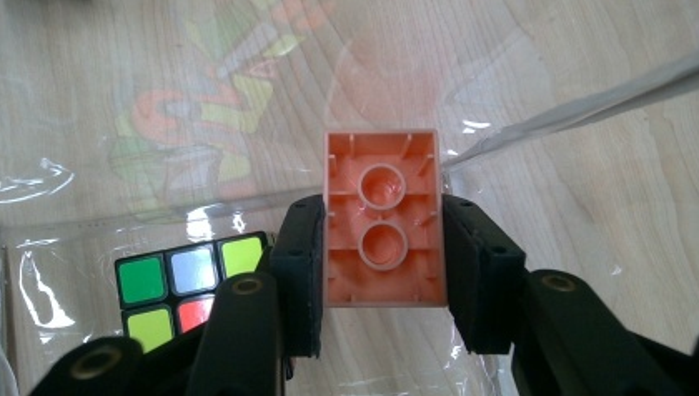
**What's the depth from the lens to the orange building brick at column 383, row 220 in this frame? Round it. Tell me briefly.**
I'd estimate 10 cm.

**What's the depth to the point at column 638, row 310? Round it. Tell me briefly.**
Roughly 20 cm from the viewpoint.

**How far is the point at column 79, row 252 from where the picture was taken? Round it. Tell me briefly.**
18 cm or so.

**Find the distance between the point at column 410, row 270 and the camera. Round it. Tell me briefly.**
10 cm from the camera.

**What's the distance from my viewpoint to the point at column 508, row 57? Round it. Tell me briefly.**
Depth: 21 cm.

